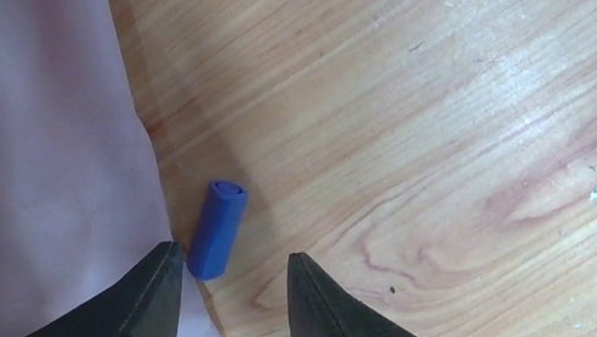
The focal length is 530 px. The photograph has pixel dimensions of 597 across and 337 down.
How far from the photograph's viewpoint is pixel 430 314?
17.8 centimetres

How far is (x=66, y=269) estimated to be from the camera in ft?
0.496

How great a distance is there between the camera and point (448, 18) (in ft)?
0.491

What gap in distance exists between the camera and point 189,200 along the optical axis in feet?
0.543

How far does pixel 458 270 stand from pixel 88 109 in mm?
123

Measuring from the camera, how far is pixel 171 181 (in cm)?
16.3

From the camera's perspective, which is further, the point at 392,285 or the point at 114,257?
the point at 392,285

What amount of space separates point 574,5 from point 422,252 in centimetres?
8.0

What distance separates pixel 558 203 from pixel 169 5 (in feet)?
0.419

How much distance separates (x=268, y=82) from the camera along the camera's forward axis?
15.4cm

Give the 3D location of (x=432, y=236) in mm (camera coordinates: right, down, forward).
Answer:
(41, 21, 169)

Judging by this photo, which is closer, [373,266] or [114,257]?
[114,257]

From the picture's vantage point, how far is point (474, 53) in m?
0.152

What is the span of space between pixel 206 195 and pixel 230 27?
0.051 m

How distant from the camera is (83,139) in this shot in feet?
0.475

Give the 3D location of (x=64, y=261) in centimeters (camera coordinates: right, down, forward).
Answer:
(-7.1, 2.8, 15.1)

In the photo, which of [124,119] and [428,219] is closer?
[124,119]

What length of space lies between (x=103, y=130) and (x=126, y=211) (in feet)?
0.081

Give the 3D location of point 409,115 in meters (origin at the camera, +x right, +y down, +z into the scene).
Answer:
(0.031, -0.015, 0.158)

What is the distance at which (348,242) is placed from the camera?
170mm

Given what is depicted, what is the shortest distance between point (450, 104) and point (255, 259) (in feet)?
0.250
